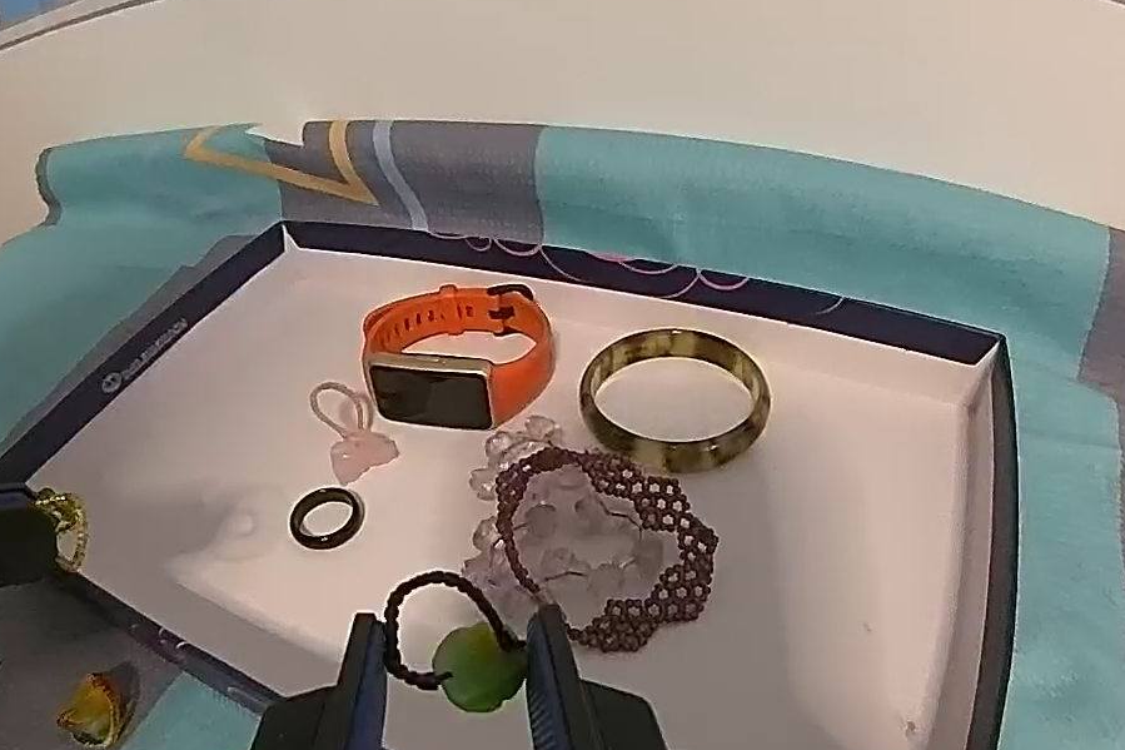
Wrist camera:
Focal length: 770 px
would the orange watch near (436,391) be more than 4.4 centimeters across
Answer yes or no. yes
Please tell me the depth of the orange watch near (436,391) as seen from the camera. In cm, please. 24.5 centimeters
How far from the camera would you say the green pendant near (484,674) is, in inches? 4.8 inches
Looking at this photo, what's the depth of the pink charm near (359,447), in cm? 25.2 centimeters
